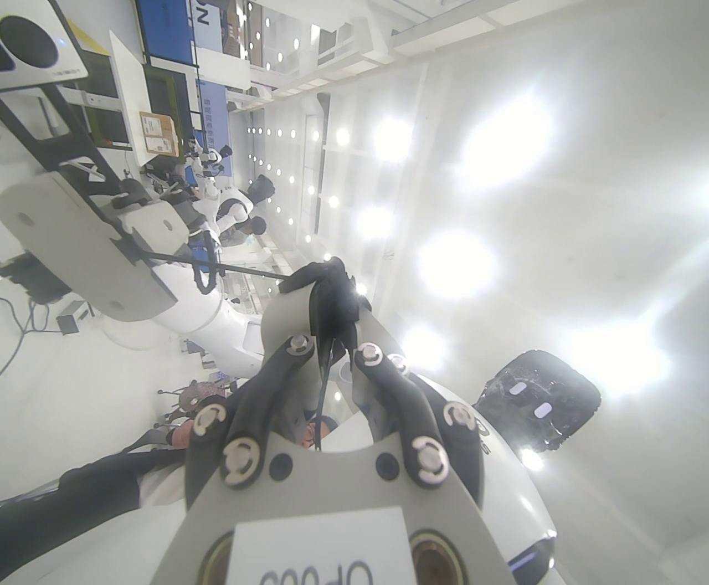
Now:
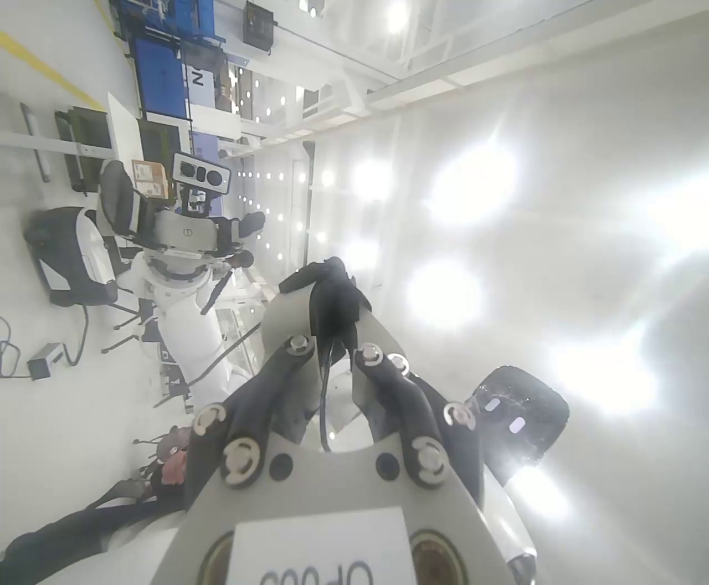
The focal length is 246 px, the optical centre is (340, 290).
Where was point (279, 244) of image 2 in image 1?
[290, 208]
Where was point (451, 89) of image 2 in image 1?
[488, 30]
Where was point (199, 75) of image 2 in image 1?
[204, 12]
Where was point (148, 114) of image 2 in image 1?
[152, 59]
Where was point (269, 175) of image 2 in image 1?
[280, 132]
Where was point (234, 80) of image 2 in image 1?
[242, 17]
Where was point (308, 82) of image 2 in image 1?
[326, 21]
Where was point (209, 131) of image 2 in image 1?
[217, 80]
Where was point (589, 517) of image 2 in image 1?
[578, 483]
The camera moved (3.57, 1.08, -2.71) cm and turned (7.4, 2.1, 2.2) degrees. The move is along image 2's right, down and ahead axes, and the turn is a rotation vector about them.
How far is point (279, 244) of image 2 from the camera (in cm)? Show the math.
Same point in image 1: (290, 208)
Lens distortion: small
With the camera's turn undone = (290, 208) rotated by (-7.4, -2.1, -2.2) degrees = (280, 244)
Parallax in x = 280 - 279 = 1 px, too small to triangulate
Depth ≈ 700.7 cm
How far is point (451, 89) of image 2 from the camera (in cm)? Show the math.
Same point in image 1: (488, 30)
Lens distortion: small
With the camera's turn undone = (488, 30) rotated by (-7.4, -2.1, -2.2) degrees = (452, 89)
Parallax in x = 452 - 451 = 1 px, too small to triangulate
Depth ≈ 398.1 cm
